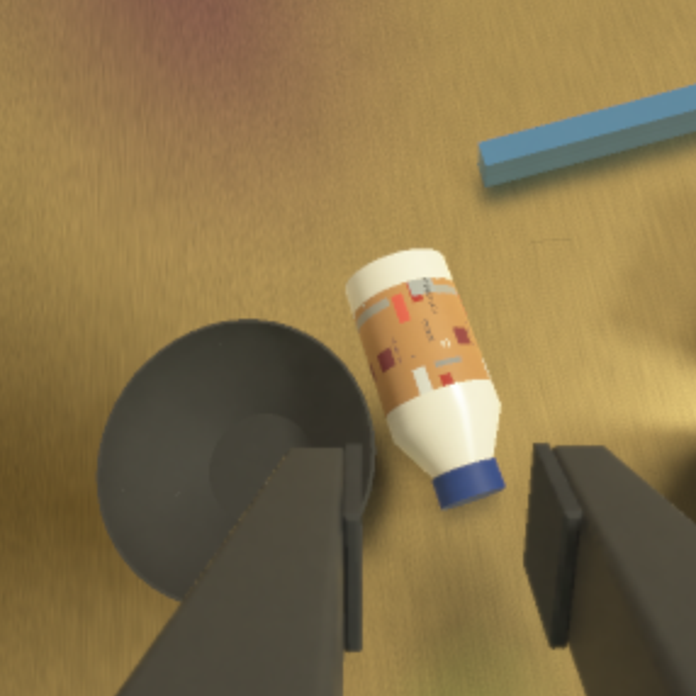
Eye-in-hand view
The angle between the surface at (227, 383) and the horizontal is 48°.
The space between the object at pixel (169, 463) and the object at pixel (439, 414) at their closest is 1cm.
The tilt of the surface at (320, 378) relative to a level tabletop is 55°.
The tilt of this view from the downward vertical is 19°.
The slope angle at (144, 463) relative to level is 53°.
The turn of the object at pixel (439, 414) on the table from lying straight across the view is 73°.
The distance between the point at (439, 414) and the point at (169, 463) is 13cm.
